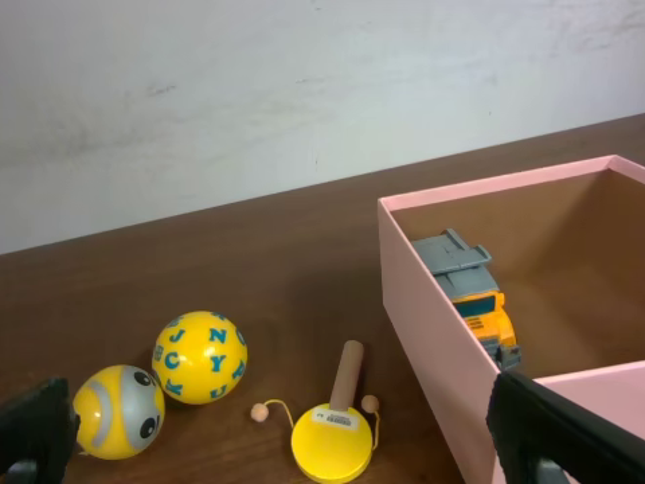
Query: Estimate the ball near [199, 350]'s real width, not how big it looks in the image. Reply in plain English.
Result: Just about 6.2 cm.
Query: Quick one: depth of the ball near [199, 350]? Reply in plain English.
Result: Estimated at 28.1 cm.
